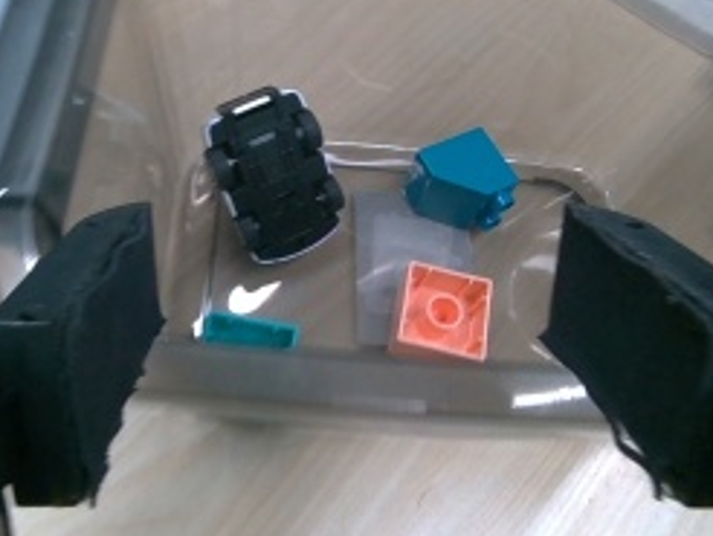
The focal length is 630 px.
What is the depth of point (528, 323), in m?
0.258
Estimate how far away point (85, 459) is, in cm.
7.2
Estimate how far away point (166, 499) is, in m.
0.215
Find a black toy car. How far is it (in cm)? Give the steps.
Pixel: (285, 198)
Opposite edges: (242, 95), (307, 247)
Size in pixels = sqrt((307 - 242)^2 + (247 - 95)^2) = 165 px
True size ≈ 6.5 cm
Depth = focal length * true size / size in pixels = 630 * 6.5 / 165 = 24.8 cm
